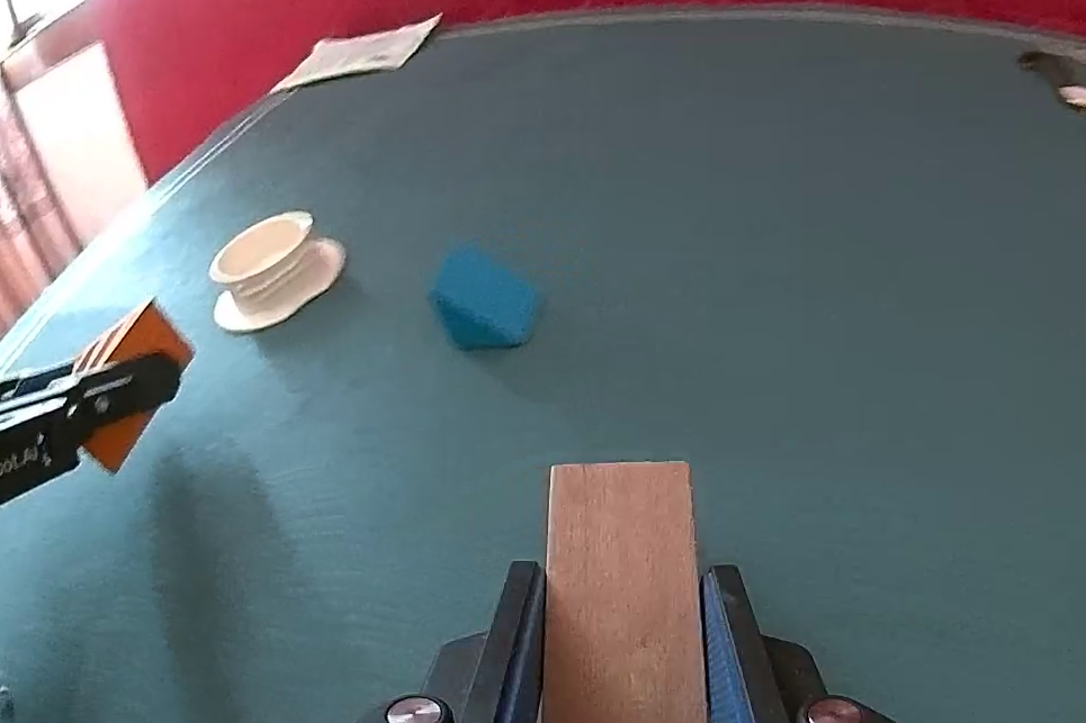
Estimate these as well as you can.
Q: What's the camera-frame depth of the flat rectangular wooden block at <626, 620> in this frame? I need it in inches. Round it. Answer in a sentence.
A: The z-distance from the camera to the flat rectangular wooden block at <626, 620> is 4in.
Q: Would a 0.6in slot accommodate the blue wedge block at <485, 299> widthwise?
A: nope
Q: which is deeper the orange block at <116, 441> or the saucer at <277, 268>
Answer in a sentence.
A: Of the orange block at <116, 441> and the saucer at <277, 268>, the one with the larger depth is the saucer.
